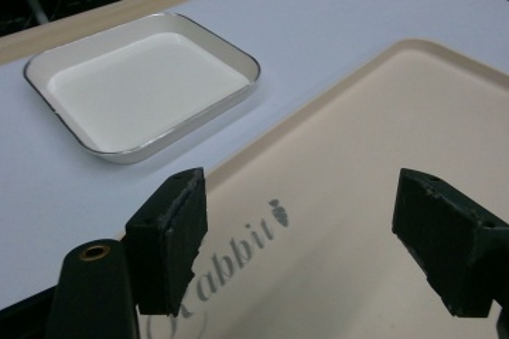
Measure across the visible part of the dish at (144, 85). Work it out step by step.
Real size ≈ 15.5 cm
Opposite edges: (64, 123), (214, 33)
Size in the image = sqrt((214 - 64)^2 + (123 - 33)^2) = 175 px
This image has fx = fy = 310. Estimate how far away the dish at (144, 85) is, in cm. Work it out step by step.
Depth = focal length * real size / size in the image = 310 * 15.5 / 175 = 27.5 cm
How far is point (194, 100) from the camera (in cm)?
26.7
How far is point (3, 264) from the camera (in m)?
0.174
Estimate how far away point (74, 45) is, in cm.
27.8
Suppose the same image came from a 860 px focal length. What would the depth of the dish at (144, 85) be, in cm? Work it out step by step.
Depth = focal length * real size / size in the image = 860 * 15.5 / 175 = 76.2 cm
